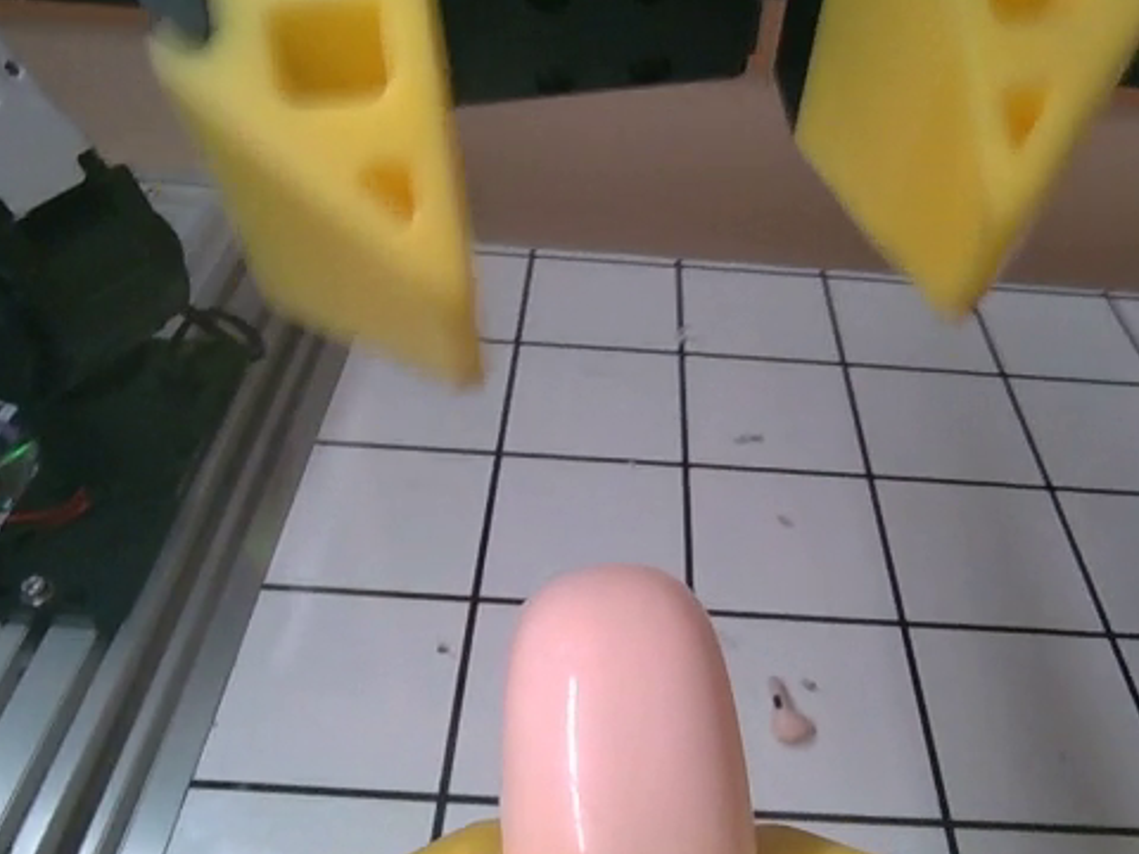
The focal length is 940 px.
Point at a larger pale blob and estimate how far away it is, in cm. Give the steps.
Pixel: (625, 784)
Opposite edges: (504, 841), (750, 822)
Span in the image = √((750 − 504)² + (841 − 822)²) = 247 px
Physical span ≈ 1.9 cm
Depth = focal length × physical span / span in the image = 940 × 1.9 / 247 = 7.2 cm
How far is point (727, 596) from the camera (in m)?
0.44
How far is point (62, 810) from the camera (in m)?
0.35
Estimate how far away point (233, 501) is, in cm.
46.4
